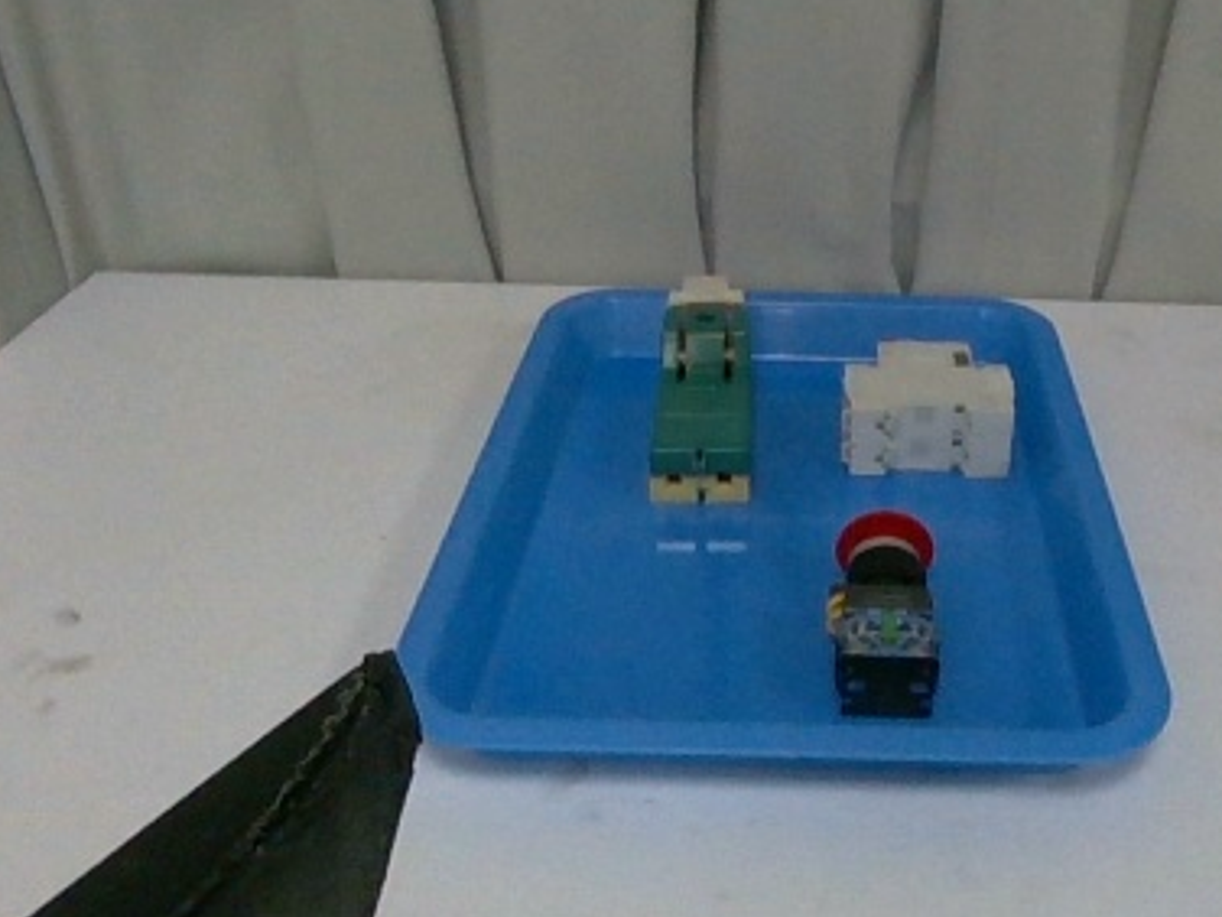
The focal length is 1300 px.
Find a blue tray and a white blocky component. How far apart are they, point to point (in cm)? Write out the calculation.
Blue tray: at (596, 619), depth ≈ 50.8 cm
White blocky component: at (927, 408), depth ≈ 58.0 cm
Gap across the image ≈ 15.9 cm
Depth gap = 58.0 - 50.8 = 7.2 cm
Total distance = √(gap across the image² + depth gap²) = √(15.9² + 7.2²) = 17.5 cm
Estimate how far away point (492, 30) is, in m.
0.657
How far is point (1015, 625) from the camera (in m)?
0.507
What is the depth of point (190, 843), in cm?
7.6
